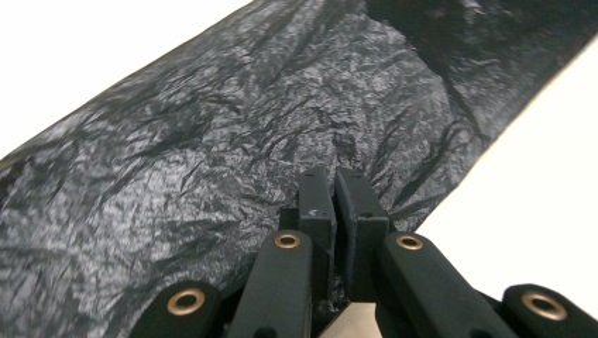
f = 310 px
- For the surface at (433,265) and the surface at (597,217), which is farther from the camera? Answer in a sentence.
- The surface at (597,217) is more distant.
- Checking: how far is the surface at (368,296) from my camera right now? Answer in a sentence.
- It's about 81 mm away.
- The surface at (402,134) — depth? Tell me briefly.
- Estimated at 160 mm.
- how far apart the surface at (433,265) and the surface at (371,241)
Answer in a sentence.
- The distance is about 18 mm.
